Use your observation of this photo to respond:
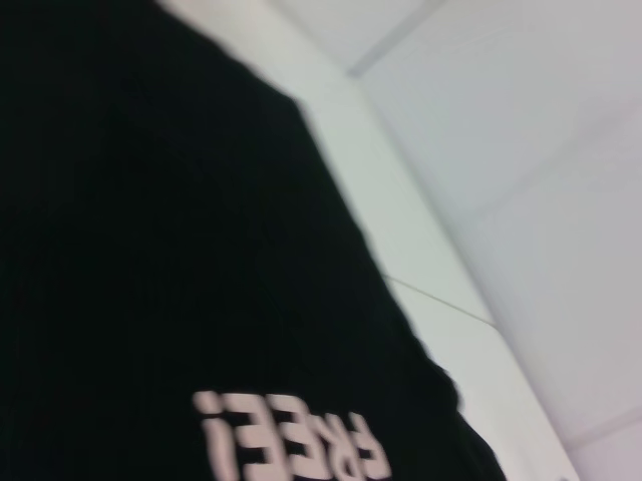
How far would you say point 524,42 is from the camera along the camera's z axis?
1.053m

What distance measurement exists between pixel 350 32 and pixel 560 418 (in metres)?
0.738

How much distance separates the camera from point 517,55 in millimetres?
1055

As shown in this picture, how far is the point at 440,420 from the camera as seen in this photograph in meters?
0.552

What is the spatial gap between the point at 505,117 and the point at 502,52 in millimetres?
119

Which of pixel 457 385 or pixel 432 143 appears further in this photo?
pixel 432 143

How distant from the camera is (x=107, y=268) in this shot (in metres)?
0.323

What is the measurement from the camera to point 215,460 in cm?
30.2

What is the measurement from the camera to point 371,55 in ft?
3.852

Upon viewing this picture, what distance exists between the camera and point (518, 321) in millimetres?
970

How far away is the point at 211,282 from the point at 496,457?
0.373 m

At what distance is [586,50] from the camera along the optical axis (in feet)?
3.276

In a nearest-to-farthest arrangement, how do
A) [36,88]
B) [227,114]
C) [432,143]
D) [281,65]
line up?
[36,88], [227,114], [281,65], [432,143]

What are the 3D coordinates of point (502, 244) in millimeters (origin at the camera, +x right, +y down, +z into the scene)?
(310, 0, 1010)

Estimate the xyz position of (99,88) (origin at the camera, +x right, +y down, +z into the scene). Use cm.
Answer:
(-14.7, -10.7, 42.4)

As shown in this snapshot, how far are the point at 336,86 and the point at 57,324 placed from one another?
82.6 cm

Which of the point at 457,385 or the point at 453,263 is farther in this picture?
the point at 453,263

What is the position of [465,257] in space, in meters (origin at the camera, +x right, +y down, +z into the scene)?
(0.258, 0.022, 1.038)

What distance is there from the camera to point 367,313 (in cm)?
56.4

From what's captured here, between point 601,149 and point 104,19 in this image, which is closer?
point 104,19

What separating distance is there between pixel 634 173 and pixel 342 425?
0.725 metres

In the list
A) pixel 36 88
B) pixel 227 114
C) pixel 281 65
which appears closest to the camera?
pixel 36 88

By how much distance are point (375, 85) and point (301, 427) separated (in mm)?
920
